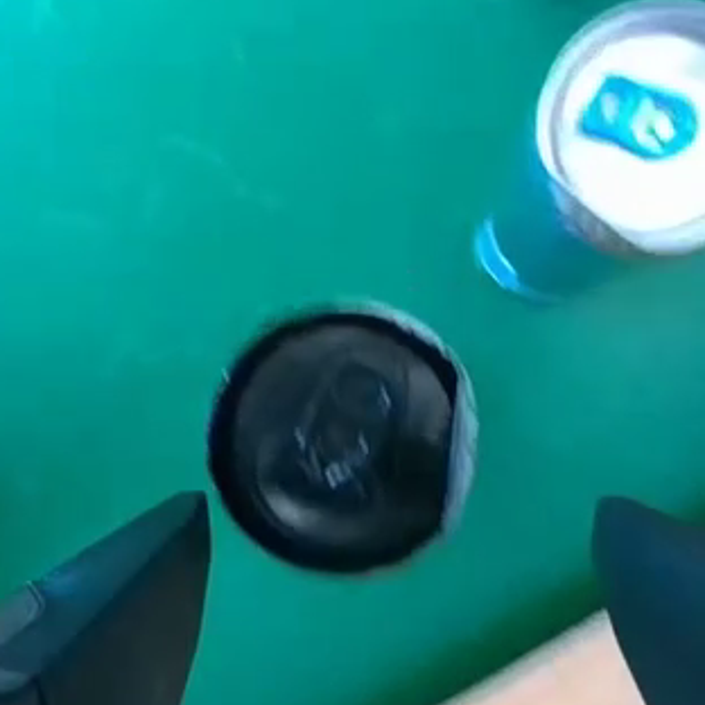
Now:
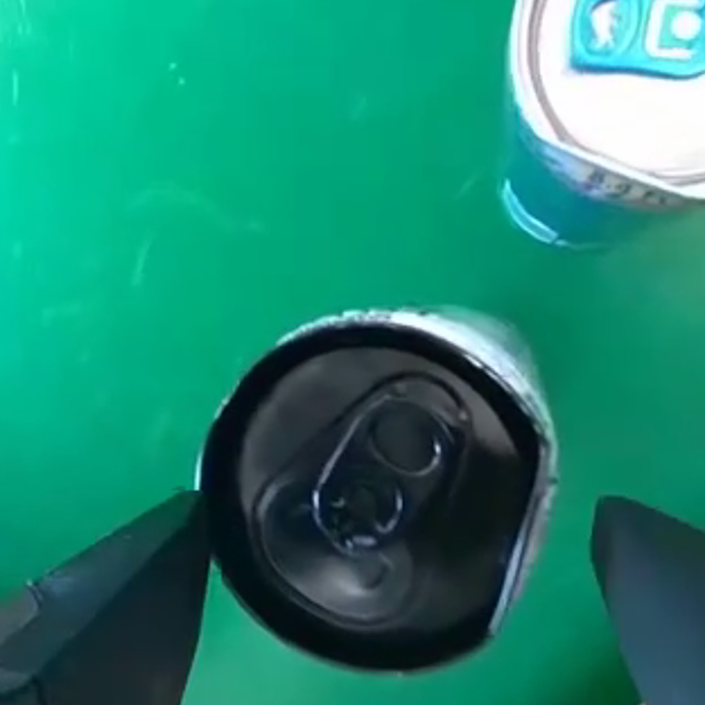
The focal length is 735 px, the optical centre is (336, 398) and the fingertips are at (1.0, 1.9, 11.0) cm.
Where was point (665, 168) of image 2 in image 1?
[623, 221]
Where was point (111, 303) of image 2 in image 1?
[120, 226]
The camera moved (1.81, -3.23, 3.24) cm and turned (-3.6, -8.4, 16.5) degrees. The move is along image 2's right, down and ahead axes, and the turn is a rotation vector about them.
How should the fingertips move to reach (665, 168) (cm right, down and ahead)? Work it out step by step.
Match in image 1: (623, 221)
Lens distortion: small
With the camera's turn undone = (623, 221) rotated by (3.6, 8.4, -16.5) degrees = (685, 60)
Shift in y = 60 - 168 = -108 px
Pixels from centre = 60 - 398 = -338 px
Depth = (focal length * move down - pixels from centre * move ahead) / shift = (735 * (-3.23) - (-338) * 3.24) / (-108) = (-2374.05 - (-1095.12)) / (-108) = -1278.93 / (-108) = 11.8 cm
Right of the camera = (x - centre x) * depth / focal length = (665 - 336) * 11.8 / 735 = 5.3 cm
Down from the camera = (y - centre y) * depth / focal length = (168 - 398) * 11.8 / 735 = -3.7 cm
From the fingertips = (right, down, depth) - fingertips = (5.3, -3.7, 11.8) - (1.0, 1.9, 11.0) = (4.3, -5.6, 0.8) cm
Between the fingers? no
